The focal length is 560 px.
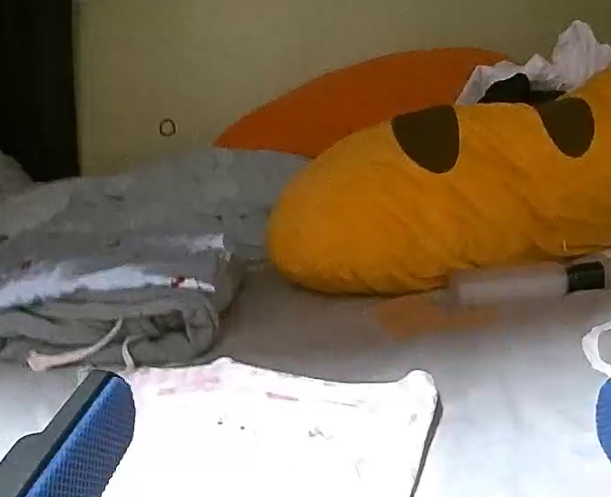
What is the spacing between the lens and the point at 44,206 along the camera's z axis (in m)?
1.020

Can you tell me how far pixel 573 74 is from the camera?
2.453ft

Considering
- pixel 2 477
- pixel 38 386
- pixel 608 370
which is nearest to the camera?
pixel 2 477

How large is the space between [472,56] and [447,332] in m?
0.725

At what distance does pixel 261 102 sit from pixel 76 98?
45.6cm

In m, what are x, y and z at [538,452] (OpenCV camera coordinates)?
(0.145, 0.132, 0.317)

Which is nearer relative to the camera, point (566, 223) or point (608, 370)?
point (608, 370)

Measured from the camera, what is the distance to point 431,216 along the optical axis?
60.6 centimetres

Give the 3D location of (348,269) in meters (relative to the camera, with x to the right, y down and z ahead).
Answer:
(0.048, 0.023, 0.626)

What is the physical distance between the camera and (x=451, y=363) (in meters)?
0.464

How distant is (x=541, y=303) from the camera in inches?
21.72

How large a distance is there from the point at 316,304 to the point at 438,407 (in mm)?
275

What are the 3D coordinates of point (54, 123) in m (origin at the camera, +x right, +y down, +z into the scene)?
(-0.605, -0.287, 1.217)

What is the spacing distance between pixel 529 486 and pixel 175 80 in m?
1.135

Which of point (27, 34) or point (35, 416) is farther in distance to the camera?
point (27, 34)

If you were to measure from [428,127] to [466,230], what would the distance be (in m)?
0.132

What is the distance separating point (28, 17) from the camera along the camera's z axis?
1.110m

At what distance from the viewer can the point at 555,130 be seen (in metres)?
0.606

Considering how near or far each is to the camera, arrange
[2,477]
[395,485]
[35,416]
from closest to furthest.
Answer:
[2,477] → [395,485] → [35,416]

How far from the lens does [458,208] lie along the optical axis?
0.605m

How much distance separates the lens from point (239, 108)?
47.65 inches

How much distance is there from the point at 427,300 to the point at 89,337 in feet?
1.238

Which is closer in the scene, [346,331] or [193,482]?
[193,482]
